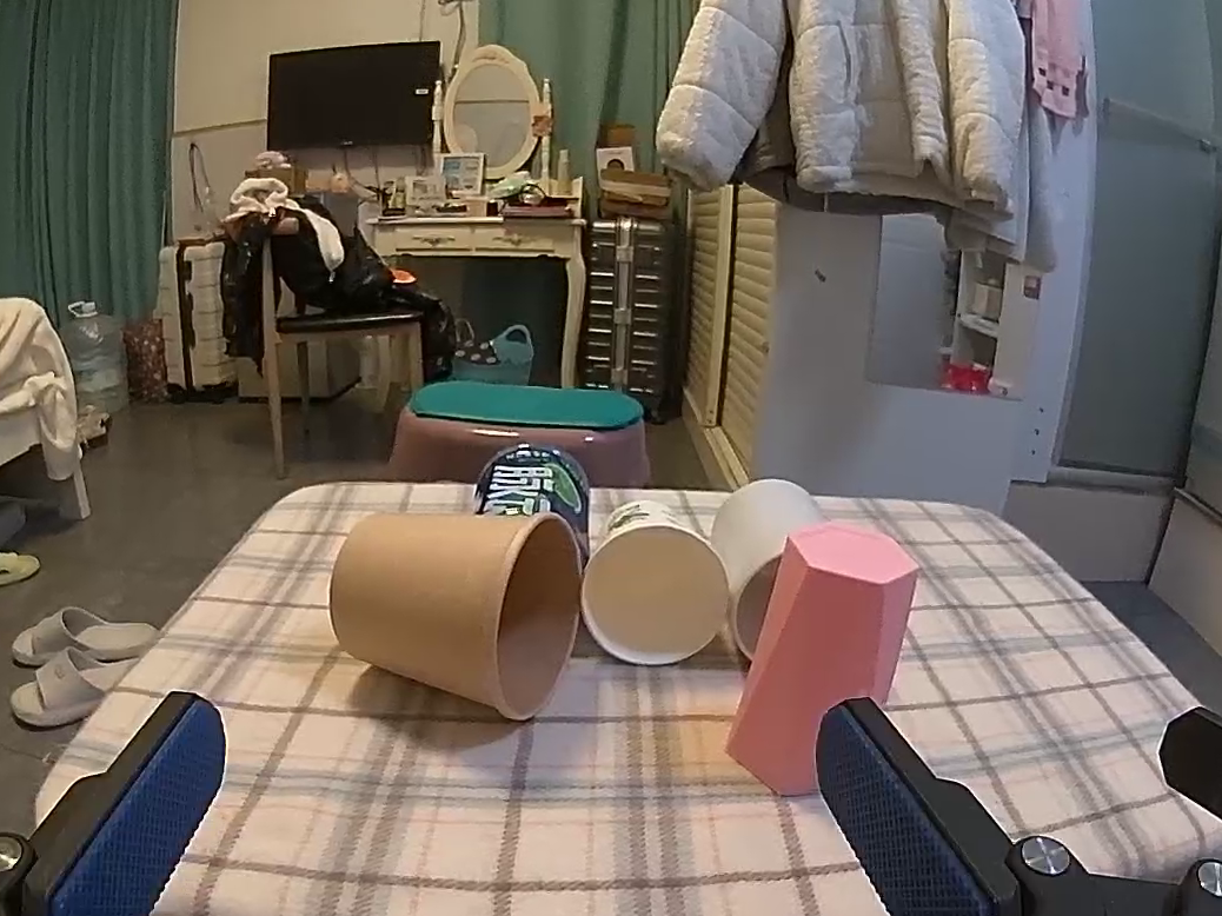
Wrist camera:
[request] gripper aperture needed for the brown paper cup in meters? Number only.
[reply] 0.078
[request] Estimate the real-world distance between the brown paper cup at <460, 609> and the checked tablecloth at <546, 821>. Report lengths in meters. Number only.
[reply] 0.087
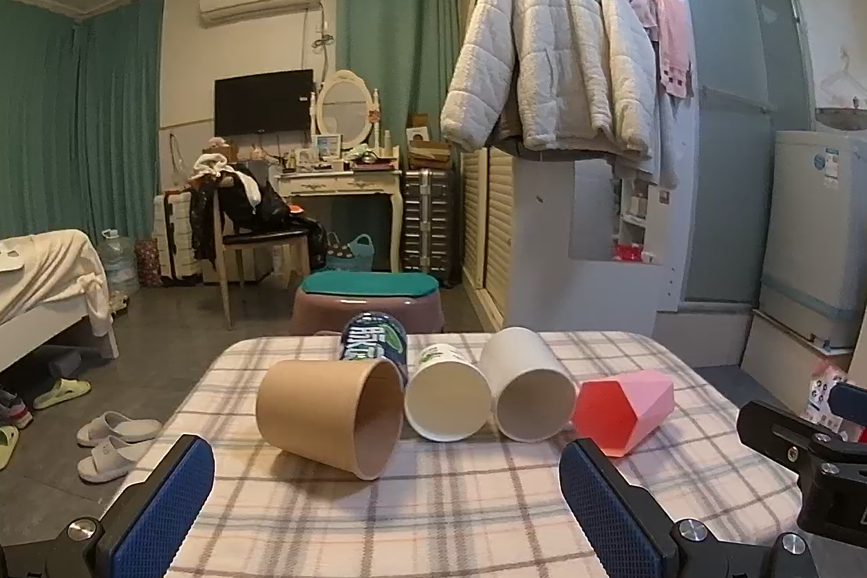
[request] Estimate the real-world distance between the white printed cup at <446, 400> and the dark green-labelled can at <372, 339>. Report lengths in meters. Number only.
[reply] 0.090
